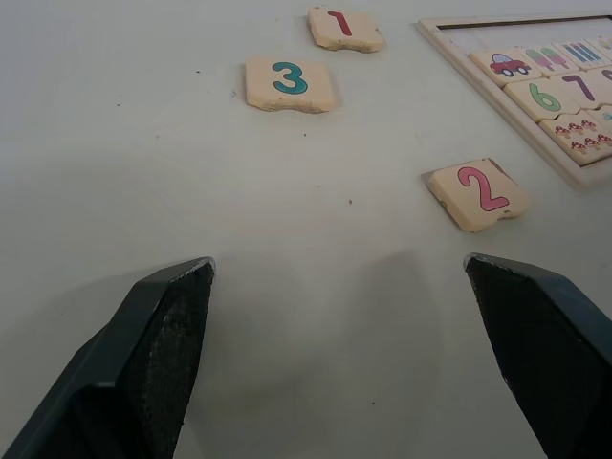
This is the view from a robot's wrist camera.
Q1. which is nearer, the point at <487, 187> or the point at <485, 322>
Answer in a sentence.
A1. Pretty sure it's the point at <485, 322>.

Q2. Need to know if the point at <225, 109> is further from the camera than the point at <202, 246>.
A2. Yes

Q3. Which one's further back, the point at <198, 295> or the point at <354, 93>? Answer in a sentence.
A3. The point at <354, 93> is the farther one.

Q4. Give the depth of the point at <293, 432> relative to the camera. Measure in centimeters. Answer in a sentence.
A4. That's 8.9 centimeters.

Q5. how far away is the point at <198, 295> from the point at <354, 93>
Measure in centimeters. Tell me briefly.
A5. 11.8 centimeters

